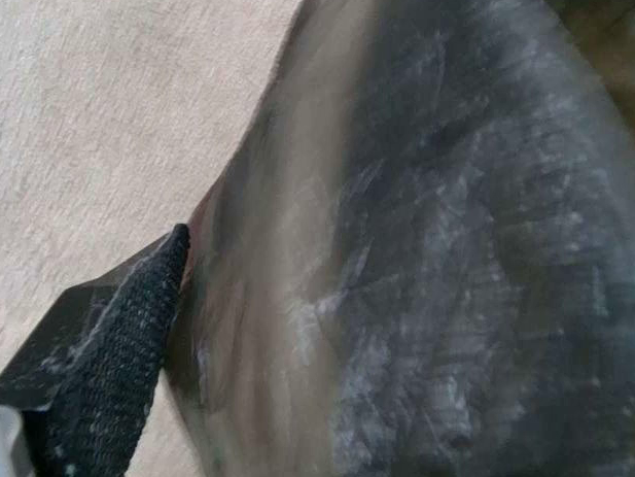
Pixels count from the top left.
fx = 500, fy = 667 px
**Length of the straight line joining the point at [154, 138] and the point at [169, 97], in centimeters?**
Around 2.4cm, point to point.

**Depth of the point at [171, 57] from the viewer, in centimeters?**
34.1cm.

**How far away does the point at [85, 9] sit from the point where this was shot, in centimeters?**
Around 33.0cm.

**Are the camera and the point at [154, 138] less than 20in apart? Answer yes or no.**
Yes.

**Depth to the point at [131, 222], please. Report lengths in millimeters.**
About 312mm from the camera.

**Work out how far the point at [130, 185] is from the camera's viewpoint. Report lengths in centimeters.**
31.6cm from the camera.

